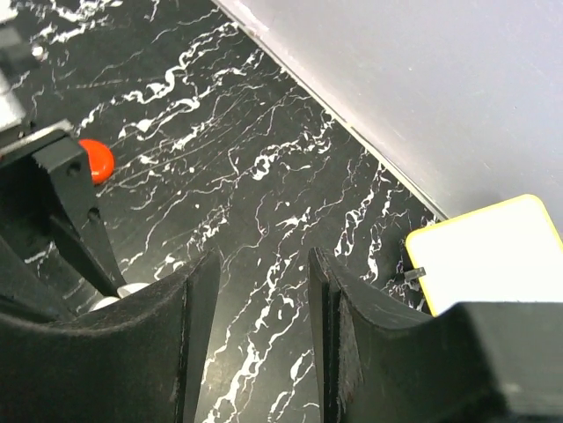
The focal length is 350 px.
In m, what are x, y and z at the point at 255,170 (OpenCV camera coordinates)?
(-0.037, -0.061, 0.478)

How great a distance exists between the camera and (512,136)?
0.498 metres

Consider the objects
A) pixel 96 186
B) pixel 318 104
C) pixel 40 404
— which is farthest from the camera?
pixel 318 104

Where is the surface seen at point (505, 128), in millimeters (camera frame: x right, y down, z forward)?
(323, -125, 495)

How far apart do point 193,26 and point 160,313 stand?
0.546 meters

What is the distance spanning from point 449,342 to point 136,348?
5.2cm

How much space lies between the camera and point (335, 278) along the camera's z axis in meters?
0.104

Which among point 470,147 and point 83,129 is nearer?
point 83,129

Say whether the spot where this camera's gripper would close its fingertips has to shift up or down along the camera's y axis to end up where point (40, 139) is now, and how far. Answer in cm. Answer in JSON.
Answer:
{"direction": "up", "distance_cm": 5.2}

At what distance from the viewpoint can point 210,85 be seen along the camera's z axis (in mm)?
495

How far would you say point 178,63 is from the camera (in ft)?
1.586

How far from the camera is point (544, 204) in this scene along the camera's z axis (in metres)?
0.540

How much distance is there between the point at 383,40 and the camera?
1.634 feet

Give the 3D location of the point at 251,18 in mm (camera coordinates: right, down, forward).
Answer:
(-52, -324, 570)

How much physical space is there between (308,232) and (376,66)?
27.8 cm

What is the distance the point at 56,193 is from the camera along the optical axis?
0.557 feet

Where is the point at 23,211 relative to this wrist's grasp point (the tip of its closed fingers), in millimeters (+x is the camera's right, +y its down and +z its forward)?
(-132, -18, 36)

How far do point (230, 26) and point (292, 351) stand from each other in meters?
0.493

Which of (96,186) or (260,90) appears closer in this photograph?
(96,186)

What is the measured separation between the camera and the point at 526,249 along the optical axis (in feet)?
1.626

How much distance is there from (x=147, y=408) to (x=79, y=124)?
0.408 m

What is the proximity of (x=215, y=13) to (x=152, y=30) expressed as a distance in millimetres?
116

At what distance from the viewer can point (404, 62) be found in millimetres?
505

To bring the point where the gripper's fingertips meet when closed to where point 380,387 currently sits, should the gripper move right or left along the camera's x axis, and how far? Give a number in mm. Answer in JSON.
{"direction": "right", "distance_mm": 26}

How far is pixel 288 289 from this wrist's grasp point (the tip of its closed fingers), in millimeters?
300

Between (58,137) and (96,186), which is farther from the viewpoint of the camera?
(96,186)

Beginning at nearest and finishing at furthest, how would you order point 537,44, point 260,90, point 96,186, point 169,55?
point 96,186 → point 537,44 → point 169,55 → point 260,90
